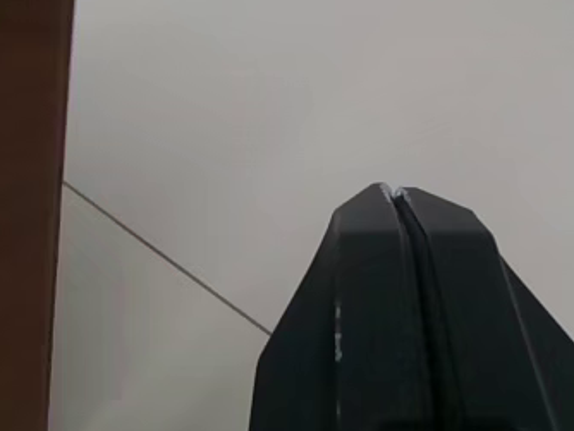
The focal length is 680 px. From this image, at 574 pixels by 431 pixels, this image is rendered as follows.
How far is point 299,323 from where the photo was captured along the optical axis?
0.071 m

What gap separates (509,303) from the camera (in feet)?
0.219

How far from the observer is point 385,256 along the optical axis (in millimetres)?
71

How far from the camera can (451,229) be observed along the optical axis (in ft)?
0.246

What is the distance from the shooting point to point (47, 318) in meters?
0.153
